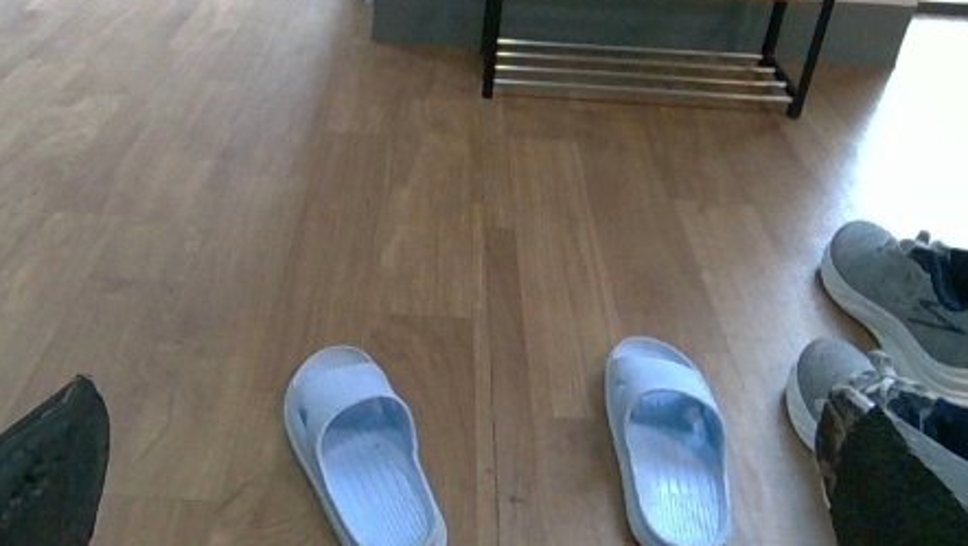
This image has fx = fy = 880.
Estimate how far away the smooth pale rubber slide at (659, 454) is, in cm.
76.5
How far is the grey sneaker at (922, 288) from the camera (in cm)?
83.8
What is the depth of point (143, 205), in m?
1.090
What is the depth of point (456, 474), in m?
0.732
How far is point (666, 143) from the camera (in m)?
1.248
